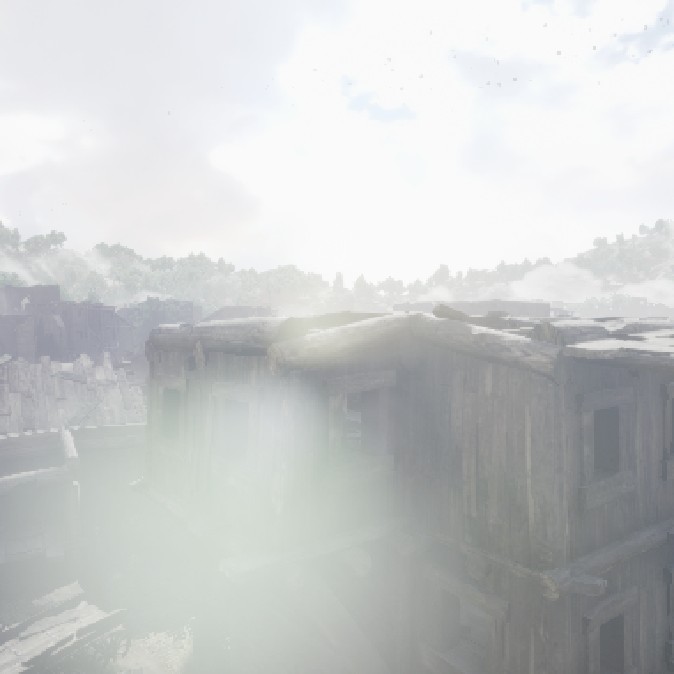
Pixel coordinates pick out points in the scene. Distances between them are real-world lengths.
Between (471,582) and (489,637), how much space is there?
2.27 feet

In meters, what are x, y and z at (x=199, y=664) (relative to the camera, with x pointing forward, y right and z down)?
(13.58, -3.51, 8.34)

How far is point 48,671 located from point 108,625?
158 centimetres

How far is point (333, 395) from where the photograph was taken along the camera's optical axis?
7.59 metres

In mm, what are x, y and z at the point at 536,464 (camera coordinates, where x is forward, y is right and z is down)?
(6984, 2388, 1585)

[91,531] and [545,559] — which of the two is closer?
[545,559]

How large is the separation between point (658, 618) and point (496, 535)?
332 cm

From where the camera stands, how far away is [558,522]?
6.83m

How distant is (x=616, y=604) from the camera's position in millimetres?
7536

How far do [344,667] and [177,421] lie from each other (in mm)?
5117

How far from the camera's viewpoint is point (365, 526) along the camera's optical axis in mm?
7890

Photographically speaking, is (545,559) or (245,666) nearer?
(545,559)

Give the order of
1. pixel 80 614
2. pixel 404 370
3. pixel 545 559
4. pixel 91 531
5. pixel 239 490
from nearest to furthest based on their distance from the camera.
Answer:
1. pixel 545 559
2. pixel 239 490
3. pixel 404 370
4. pixel 80 614
5. pixel 91 531

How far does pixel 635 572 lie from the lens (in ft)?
26.6

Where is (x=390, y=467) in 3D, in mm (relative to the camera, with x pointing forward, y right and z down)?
(8202, 742, 1948)

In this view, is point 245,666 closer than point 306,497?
No

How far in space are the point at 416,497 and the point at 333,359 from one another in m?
2.50

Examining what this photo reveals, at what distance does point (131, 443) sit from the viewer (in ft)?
65.3

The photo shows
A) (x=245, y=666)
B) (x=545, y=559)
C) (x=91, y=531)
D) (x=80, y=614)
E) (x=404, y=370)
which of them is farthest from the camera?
(x=91, y=531)

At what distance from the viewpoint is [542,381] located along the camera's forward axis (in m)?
7.01

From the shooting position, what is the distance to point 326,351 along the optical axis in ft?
24.7

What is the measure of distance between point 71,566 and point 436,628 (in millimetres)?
13401

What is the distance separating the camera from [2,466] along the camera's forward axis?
17811 millimetres
